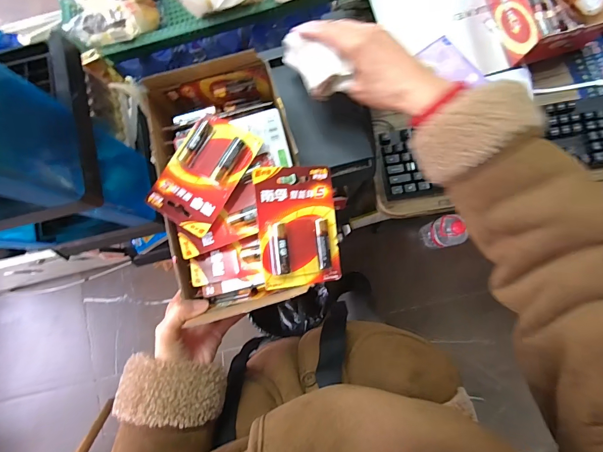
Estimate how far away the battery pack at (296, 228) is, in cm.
35.1
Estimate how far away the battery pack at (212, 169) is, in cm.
36.6
